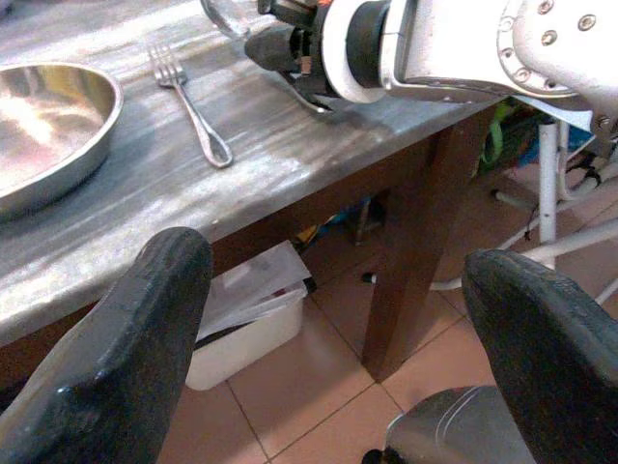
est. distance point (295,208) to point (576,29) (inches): 6.7
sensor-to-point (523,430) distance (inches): 3.0
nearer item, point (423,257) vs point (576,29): point (576,29)
